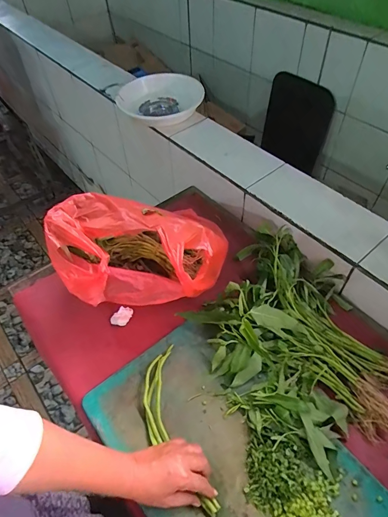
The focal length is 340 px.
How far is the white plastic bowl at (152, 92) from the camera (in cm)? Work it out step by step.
Edge pixels: (115, 103), (205, 92)
Actual span ~ 27.6 cm
Apparent span = sqrt((205 - 115)**2 + (103 - 92)**2) = 91 px
Distance from the camera = focal length * actual span / apparent span = 340 * 27.6 / 91 = 103.1 cm
